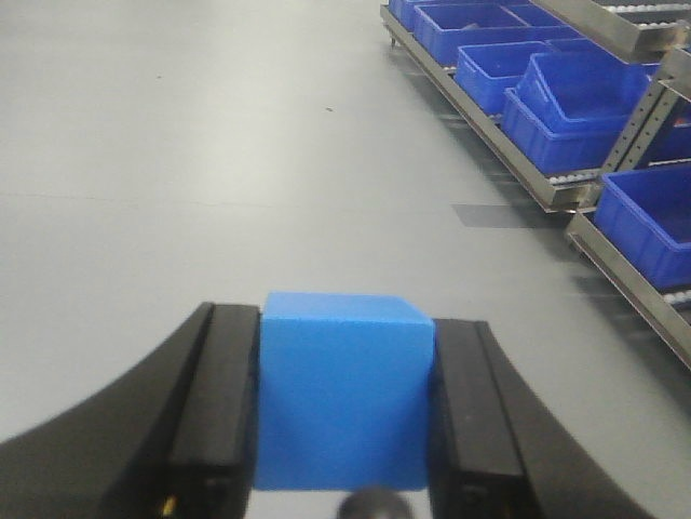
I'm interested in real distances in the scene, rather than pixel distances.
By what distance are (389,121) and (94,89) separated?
120.4cm

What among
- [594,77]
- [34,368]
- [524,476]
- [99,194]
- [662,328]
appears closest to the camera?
[524,476]

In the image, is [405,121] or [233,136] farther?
[405,121]

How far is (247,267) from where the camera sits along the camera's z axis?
58.50 inches

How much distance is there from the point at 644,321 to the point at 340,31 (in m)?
2.266

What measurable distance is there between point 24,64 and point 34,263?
117.2 cm

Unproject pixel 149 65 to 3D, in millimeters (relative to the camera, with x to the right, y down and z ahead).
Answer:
(-790, -736, 2340)

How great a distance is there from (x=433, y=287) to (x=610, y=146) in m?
0.801

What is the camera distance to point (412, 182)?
79.34 inches

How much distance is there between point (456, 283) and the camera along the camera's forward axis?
1.614m

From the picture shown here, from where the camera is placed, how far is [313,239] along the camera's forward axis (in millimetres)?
1637

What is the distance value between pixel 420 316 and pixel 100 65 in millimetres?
2468

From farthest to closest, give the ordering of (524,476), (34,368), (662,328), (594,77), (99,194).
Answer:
(594,77) > (99,194) > (662,328) > (34,368) > (524,476)

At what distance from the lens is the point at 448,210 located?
191.6 centimetres

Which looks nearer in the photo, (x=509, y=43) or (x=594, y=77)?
(x=594, y=77)

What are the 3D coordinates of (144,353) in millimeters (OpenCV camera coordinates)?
(-414, 258, 1190)

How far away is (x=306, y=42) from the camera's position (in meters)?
2.913

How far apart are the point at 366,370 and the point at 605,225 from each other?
5.516 ft

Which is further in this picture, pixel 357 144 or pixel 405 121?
pixel 405 121

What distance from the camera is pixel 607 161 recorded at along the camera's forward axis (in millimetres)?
1720

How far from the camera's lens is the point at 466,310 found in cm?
153.0

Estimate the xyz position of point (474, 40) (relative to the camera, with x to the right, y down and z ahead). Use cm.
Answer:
(62.5, -85.7, 237.6)

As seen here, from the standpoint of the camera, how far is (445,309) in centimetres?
150.9
